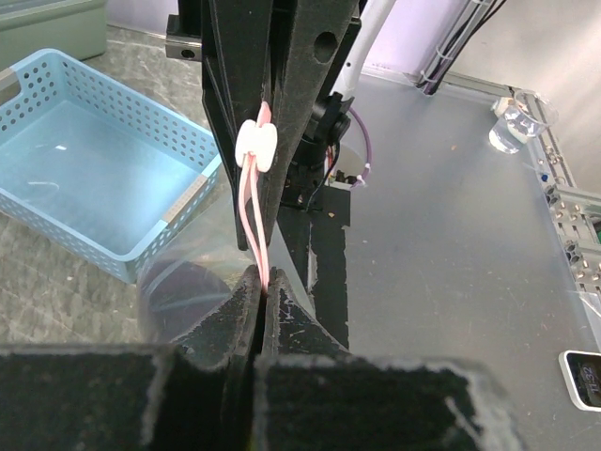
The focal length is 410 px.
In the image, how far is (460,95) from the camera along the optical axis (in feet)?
2.817

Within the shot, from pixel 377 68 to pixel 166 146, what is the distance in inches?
18.63

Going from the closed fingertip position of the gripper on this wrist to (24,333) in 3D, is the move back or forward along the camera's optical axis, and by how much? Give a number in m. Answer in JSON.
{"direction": "forward", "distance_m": 0.272}

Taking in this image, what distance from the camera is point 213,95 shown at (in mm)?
173

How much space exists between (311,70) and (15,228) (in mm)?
493

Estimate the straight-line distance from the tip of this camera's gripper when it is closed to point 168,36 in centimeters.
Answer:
11.2

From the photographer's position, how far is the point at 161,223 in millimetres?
435

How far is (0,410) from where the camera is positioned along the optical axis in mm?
30

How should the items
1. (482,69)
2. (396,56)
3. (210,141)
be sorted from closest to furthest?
(210,141) < (396,56) < (482,69)

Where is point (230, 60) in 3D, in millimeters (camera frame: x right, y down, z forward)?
(-22, -53, 129)

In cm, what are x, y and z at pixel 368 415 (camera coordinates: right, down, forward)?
(0.5, 1.5, 3.1)

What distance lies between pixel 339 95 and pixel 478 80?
55.5 cm

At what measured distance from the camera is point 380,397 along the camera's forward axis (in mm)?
32

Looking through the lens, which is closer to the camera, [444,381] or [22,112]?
[444,381]

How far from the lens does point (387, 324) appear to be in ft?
1.743

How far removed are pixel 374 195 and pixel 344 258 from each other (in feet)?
0.440

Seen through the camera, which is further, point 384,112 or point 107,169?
point 384,112

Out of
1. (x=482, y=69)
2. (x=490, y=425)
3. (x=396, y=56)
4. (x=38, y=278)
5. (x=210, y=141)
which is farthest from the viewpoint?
(x=482, y=69)

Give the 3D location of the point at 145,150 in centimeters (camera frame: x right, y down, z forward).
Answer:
(-22.7, -10.9, 58.2)

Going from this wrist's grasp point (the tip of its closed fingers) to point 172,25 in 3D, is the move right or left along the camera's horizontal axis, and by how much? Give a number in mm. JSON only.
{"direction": "left", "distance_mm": 44}

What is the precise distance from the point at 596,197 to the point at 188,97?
75.6 centimetres

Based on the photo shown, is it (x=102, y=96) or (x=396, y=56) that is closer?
(x=102, y=96)

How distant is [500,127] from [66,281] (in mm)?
784

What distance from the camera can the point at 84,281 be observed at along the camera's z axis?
466 millimetres

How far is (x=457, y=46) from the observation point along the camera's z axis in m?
0.755

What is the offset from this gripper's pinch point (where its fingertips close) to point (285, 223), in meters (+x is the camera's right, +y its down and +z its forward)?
(-0.011, -0.022, 0.426)

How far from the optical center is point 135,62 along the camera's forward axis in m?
0.678
